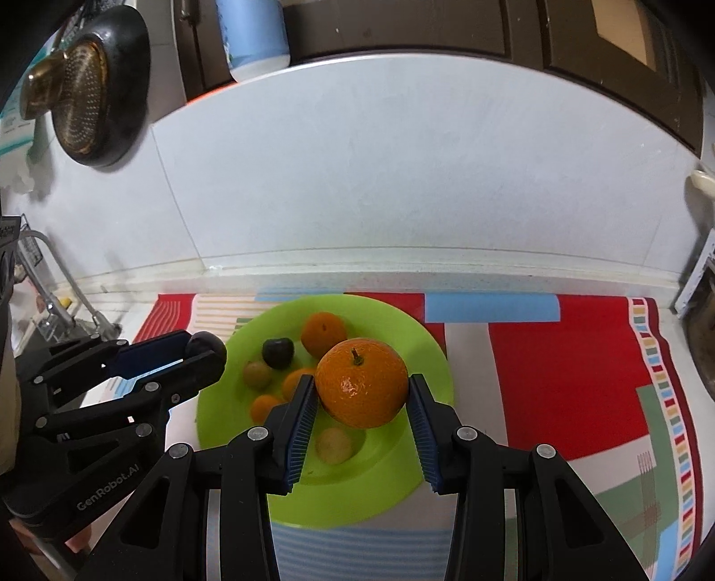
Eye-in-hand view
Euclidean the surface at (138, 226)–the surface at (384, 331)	35.5 cm
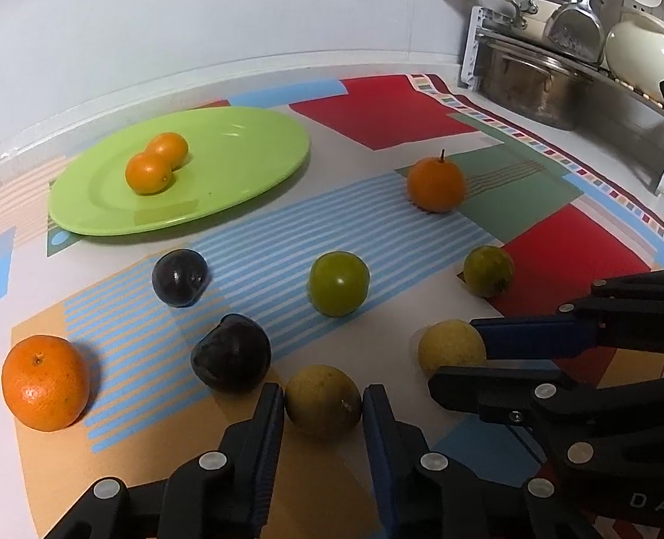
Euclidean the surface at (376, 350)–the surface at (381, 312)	2.3 cm
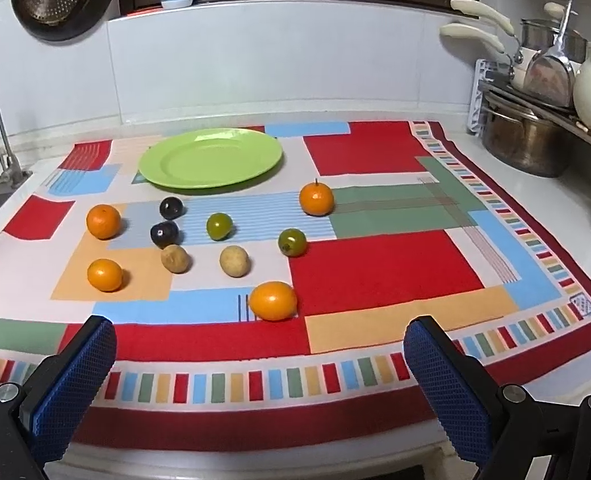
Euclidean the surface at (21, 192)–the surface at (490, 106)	86.5 cm
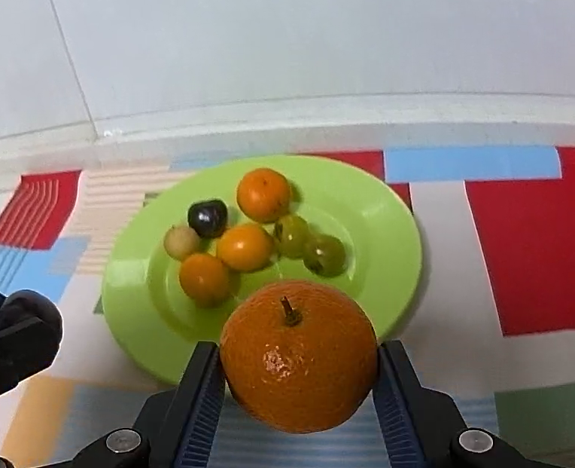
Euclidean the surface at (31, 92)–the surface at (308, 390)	43.3 cm
